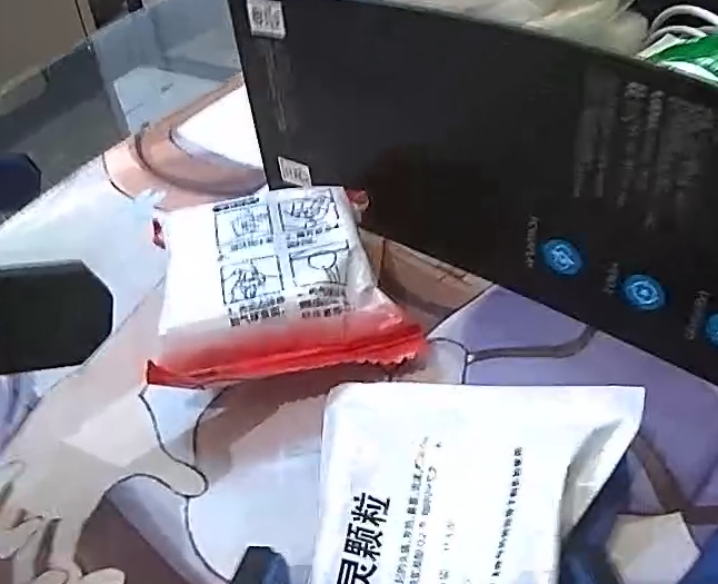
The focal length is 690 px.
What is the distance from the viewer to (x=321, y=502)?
0.130 metres

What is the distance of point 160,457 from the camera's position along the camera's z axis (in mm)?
153

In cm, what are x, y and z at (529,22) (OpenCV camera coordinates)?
(4.3, -7.2, 16.6)

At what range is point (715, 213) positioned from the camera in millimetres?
122

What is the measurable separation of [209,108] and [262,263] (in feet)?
0.468

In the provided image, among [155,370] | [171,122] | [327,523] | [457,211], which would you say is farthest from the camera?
[171,122]

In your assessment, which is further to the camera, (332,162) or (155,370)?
(332,162)

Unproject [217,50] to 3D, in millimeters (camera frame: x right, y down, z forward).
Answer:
(-74, -126, 333)

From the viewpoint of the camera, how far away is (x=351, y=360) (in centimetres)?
15.5

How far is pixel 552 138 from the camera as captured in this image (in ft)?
0.454

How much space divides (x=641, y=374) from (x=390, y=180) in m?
0.081

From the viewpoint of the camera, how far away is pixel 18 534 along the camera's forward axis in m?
0.141

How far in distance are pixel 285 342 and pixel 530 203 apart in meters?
0.064

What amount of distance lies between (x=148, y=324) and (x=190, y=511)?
6.3 cm

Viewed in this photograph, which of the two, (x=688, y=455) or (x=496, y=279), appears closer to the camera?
(x=688, y=455)

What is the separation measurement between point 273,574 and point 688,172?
10.6 centimetres

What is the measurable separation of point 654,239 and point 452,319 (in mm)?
56

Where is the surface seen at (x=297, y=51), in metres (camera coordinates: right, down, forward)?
(-0.017, -0.063, 0.171)

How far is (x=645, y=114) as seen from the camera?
0.394ft

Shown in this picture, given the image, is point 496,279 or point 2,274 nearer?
point 2,274

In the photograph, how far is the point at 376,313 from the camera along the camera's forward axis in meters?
0.153

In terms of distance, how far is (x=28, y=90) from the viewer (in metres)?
0.350

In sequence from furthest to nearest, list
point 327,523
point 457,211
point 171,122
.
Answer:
point 171,122 → point 457,211 → point 327,523
